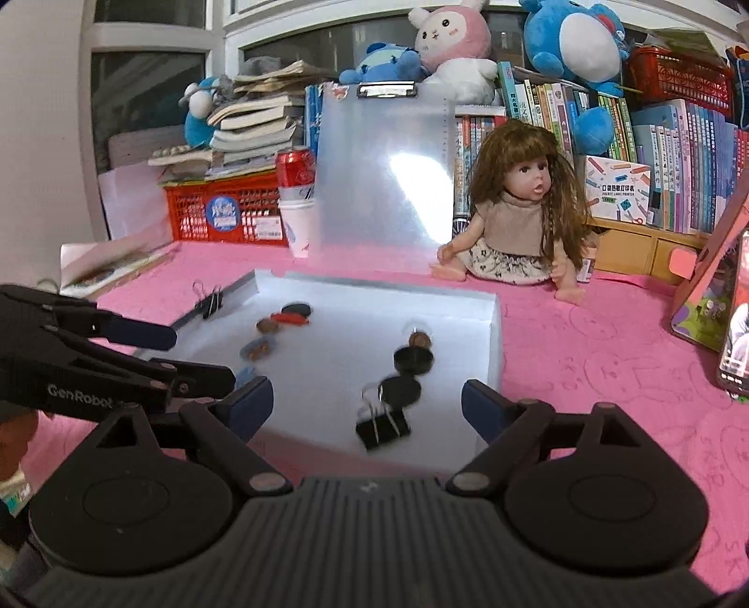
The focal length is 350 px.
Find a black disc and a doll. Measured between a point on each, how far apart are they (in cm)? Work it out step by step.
Black disc: pixel (399, 391), depth ≈ 26.5 cm
Doll: pixel (526, 231), depth ≈ 44.0 cm
Difference across the image ≈ 25.3 cm
Depth difference = 44.0 - 26.5 = 17.5 cm
Distance = sqrt(difference across the image^2 + depth difference^2) = sqrt(25.3^2 + 17.5^2) = 30.8 cm
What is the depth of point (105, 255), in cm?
52.0
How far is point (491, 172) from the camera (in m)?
0.422
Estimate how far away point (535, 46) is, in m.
0.427
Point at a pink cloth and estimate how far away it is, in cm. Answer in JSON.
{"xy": [609, 349], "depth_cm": 30.5}
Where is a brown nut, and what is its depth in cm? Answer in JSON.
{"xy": [420, 338], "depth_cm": 31.5}
